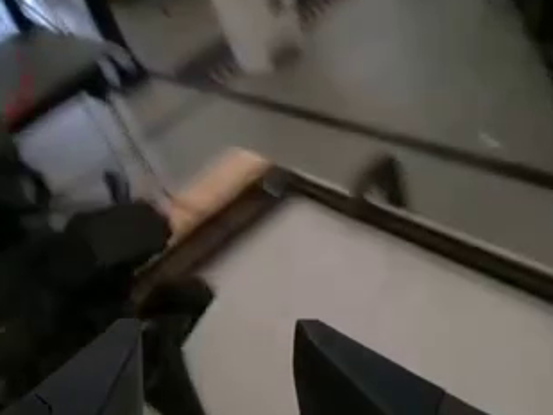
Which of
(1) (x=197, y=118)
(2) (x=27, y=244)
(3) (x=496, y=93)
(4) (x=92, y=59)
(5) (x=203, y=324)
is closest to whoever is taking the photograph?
(2) (x=27, y=244)

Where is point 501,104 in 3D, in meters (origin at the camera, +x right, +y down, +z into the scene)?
(0.794, -0.367, 2.312)

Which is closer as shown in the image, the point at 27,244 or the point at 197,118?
the point at 27,244

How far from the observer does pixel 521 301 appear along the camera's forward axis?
59.2 cm

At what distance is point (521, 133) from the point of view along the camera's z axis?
7.057 ft

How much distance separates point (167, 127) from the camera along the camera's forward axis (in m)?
2.98

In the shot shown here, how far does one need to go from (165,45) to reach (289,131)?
167.0 cm

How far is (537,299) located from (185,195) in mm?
486

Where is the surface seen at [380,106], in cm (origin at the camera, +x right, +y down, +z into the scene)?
(41.0, -41.3, 255.2)

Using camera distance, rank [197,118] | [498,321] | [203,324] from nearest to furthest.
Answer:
[498,321] → [203,324] → [197,118]

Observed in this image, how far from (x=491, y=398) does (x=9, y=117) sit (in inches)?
34.82

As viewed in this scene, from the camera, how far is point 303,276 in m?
0.69

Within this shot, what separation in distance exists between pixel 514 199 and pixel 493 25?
115.3cm

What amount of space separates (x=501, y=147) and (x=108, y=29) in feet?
7.89

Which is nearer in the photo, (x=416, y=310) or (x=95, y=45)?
(x=416, y=310)

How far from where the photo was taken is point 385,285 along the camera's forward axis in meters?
0.65

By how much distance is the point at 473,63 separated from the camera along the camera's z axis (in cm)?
258.2

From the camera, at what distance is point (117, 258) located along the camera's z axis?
0.991 feet

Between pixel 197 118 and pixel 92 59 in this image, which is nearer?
pixel 92 59

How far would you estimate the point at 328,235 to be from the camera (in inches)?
28.85

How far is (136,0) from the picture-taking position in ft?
15.57

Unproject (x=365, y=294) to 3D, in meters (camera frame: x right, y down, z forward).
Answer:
(0.092, 0.094, 0.646)

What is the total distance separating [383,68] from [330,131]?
18.80 inches
